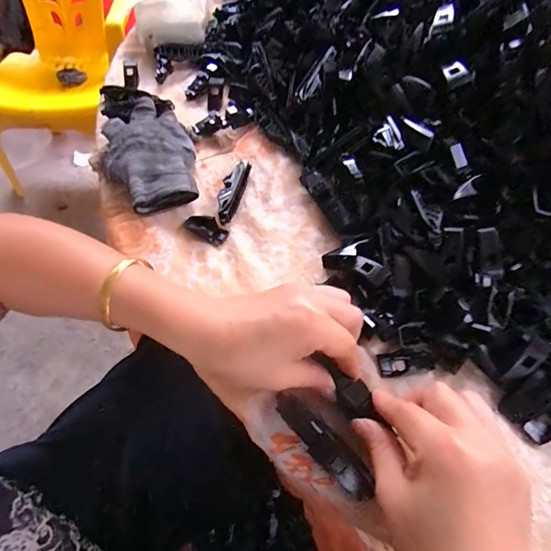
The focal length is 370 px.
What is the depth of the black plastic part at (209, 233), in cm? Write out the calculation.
Edge pixels: (189, 217), (224, 242)
Actual size ≈ 4.1 cm
Size in pixels = √((224 − 189)² + (242 − 217)²) = 43 px
Depth = focal length × actual size ÷ size in pixels = 370 × 4.1 ÷ 43 = 35.3 cm
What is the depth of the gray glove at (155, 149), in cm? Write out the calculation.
Edge pixels: (148, 97), (148, 215)
Actual size ≈ 12.4 cm
Size in pixels = 215 − 97 = 118 px
Depth = focal length × actual size ÷ size in pixels = 370 × 12.4 ÷ 118 = 38.9 cm
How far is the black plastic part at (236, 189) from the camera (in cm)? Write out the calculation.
Edge pixels: (244, 160), (220, 224)
Actual size ≈ 6.8 cm
Size in pixels = √((244 − 220)² + (224 − 160)²) = 68 px
Depth = focal length × actual size ÷ size in pixels = 370 × 6.8 ÷ 68 = 37.0 cm
